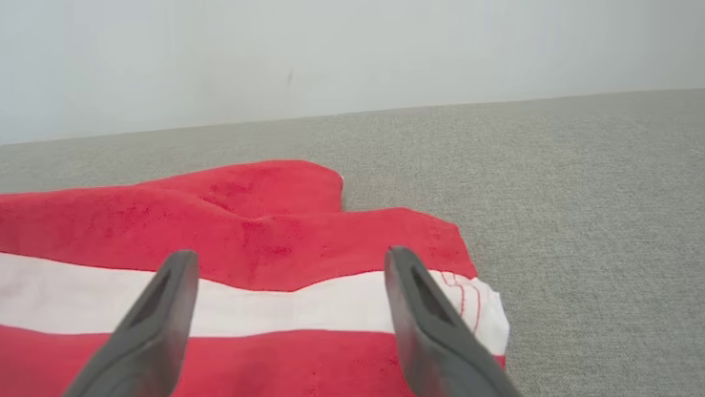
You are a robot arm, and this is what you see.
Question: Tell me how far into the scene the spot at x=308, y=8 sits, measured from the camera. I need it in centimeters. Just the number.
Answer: 56.3

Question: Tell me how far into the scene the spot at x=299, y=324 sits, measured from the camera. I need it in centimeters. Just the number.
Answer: 16.9

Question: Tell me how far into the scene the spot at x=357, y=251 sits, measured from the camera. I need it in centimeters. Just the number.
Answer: 20.8

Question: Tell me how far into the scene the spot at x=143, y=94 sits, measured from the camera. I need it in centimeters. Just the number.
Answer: 62.0

